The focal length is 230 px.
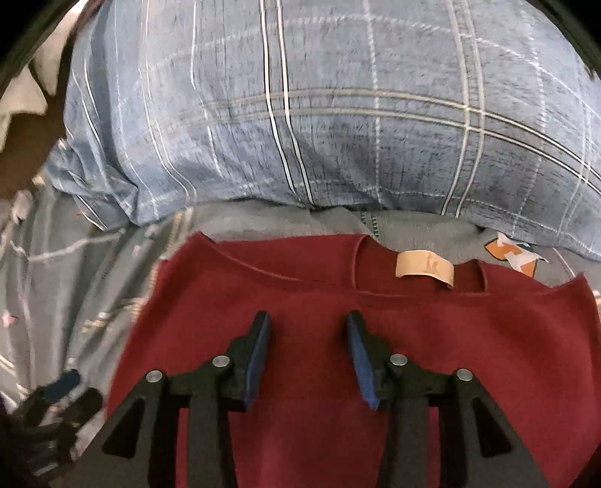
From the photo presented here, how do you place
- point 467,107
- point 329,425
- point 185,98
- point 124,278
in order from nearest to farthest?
1. point 329,425
2. point 467,107
3. point 185,98
4. point 124,278

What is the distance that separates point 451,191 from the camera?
17.6 centimetres

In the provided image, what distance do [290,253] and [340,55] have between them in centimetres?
16.2

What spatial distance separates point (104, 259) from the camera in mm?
245

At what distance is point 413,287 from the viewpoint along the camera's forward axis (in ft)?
0.436

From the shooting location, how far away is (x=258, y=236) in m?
0.197

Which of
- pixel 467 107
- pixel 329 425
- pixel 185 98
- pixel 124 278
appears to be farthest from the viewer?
pixel 124 278

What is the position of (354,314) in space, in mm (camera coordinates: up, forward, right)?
(-30, 111, 26)

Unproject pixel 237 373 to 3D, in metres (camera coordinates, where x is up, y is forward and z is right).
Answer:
(-0.042, 0.072, -0.023)

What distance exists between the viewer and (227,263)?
153 millimetres

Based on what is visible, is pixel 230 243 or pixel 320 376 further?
pixel 230 243

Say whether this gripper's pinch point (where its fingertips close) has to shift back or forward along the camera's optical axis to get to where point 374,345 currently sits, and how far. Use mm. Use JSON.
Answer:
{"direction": "back", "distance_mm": 43}

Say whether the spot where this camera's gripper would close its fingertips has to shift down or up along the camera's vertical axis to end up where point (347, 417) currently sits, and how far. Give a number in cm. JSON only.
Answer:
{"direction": "down", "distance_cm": 3.7}

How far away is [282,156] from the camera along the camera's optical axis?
7.76 inches

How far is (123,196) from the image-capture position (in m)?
0.268

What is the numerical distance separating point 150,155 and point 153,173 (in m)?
0.028

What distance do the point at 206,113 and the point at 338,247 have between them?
177 mm

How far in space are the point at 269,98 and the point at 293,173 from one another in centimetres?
7.4

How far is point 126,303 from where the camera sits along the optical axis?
0.184 m

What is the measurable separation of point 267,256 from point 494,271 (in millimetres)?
165

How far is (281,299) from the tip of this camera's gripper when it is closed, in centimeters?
1.7

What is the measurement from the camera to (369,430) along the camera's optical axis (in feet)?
0.255

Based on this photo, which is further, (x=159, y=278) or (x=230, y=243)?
(x=230, y=243)

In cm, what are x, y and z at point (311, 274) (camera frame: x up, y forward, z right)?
(-1.3, 14.8, 0.6)

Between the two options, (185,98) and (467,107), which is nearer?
(467,107)

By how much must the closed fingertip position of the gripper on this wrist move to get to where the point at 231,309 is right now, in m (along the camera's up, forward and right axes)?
(0.003, 0.002, -0.043)

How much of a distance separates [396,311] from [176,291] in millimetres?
137
